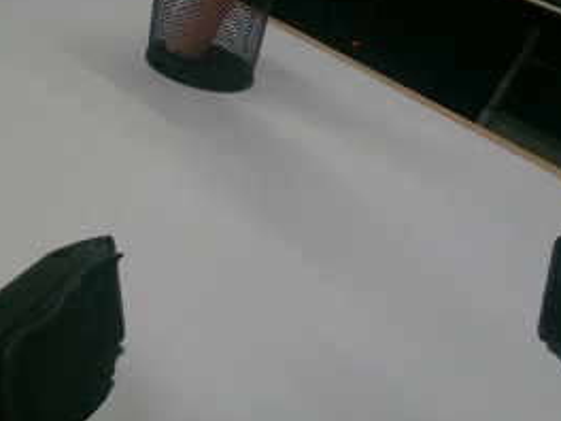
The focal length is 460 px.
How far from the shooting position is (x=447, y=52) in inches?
65.22

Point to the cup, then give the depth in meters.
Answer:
(207, 26), 0.311 meters

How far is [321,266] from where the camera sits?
0.706 ft

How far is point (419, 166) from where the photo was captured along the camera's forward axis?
1.093 feet

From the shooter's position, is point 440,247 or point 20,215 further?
point 440,247

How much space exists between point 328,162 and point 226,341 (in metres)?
0.162

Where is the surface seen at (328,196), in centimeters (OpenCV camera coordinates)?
(2.8, -0.8, 26.6)

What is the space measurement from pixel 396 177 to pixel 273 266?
140 millimetres

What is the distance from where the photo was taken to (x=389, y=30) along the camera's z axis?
71.31 inches

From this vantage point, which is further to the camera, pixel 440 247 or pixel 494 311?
pixel 440 247

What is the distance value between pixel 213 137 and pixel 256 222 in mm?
81

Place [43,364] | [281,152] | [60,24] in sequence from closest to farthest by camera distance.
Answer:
1. [43,364]
2. [281,152]
3. [60,24]

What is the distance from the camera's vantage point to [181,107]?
303 mm

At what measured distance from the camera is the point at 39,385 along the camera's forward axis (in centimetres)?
6.2

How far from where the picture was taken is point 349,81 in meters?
0.444

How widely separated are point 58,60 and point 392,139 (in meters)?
0.242

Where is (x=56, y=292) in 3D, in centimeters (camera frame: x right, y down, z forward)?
(-3.3, 1.2, 6.8)

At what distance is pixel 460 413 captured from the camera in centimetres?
16.9
